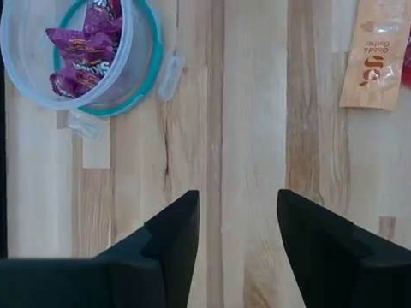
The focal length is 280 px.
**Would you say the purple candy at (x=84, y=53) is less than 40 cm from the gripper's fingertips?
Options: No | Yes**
Yes

